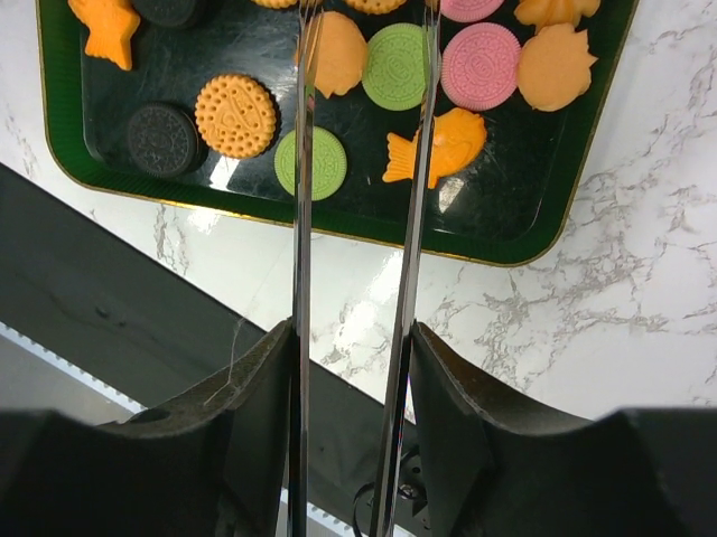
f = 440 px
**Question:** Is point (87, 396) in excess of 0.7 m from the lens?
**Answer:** No

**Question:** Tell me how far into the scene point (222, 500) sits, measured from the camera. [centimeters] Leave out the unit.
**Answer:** 6.6

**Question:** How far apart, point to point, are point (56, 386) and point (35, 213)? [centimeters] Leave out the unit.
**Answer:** 14.3

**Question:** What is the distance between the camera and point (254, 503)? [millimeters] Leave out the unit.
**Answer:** 86

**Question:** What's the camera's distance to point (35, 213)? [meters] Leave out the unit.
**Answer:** 0.306

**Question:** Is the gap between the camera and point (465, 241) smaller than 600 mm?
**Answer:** Yes

